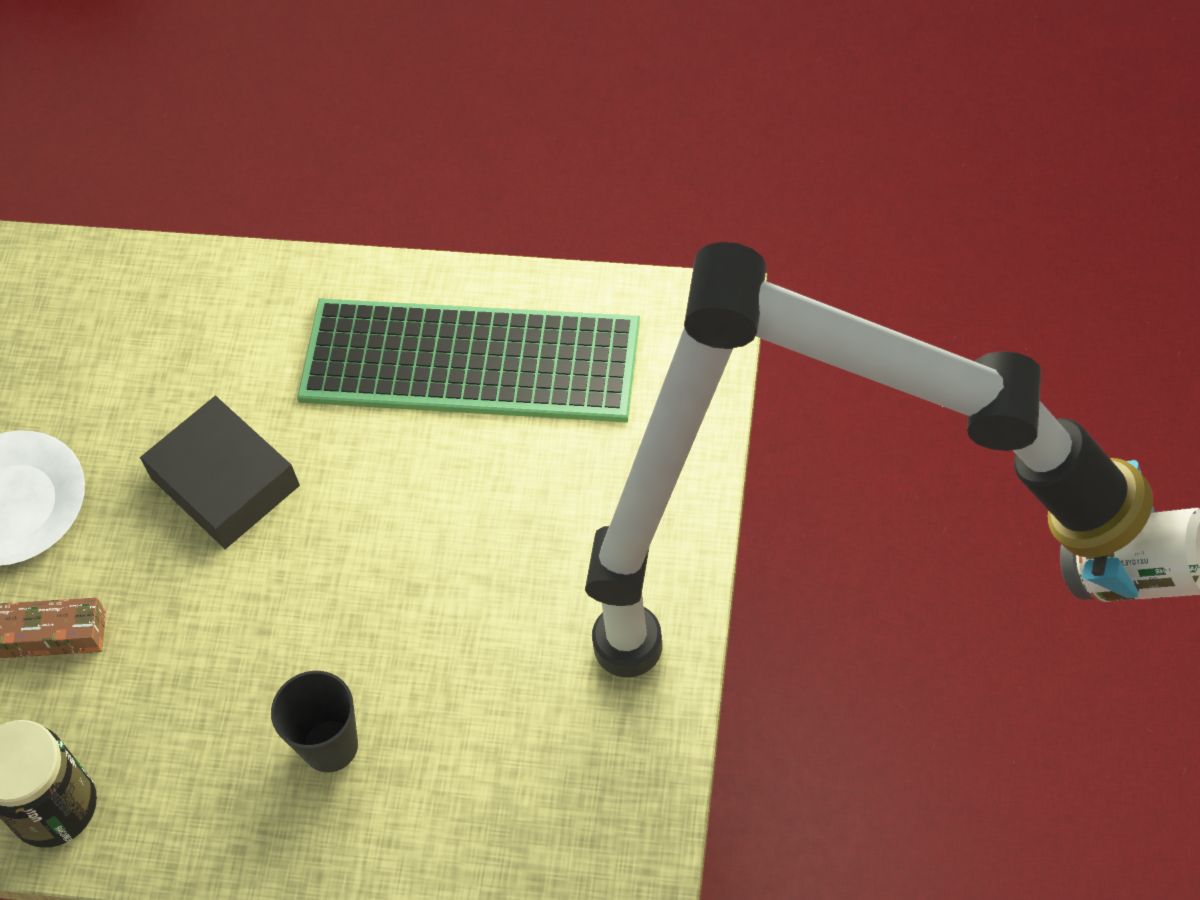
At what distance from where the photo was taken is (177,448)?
81.70 inches

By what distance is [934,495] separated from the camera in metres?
2.95

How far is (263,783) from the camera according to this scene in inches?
76.04

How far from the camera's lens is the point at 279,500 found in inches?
82.01

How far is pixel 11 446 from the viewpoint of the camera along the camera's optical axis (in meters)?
2.13

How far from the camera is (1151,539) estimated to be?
1609 millimetres

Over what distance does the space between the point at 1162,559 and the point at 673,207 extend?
5.724ft

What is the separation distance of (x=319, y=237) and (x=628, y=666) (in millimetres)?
1519

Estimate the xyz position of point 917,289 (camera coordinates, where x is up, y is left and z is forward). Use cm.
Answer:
(25.3, -50.0, 313.2)

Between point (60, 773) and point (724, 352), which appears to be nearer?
point (724, 352)

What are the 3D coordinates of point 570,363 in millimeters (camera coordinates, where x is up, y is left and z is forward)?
(93, 32, 2131)

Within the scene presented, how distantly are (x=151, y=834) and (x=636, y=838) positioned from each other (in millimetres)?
467

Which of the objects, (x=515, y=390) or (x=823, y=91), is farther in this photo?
(x=823, y=91)

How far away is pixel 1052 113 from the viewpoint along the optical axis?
3.29m

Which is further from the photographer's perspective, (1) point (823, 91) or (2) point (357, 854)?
(1) point (823, 91)

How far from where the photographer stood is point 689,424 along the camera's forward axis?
1546 millimetres

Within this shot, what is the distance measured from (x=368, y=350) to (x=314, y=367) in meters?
0.06
